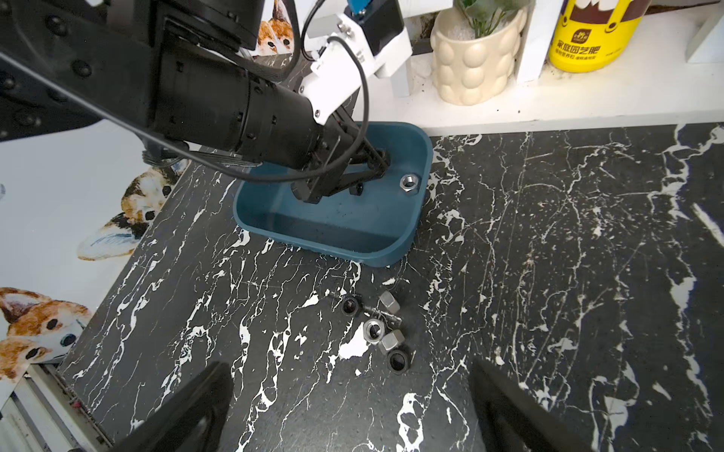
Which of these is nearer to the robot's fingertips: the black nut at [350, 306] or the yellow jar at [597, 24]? the black nut
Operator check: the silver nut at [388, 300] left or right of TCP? right
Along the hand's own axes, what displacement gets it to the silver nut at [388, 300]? 3.7 cm to the right; 9.1 cm down; 14.2 cm forward
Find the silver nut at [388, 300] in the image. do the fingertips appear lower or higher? lower
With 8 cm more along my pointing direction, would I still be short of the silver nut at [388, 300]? yes
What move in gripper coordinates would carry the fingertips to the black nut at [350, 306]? 0.3 cm to the left; 12.1 cm down; 16.6 cm forward
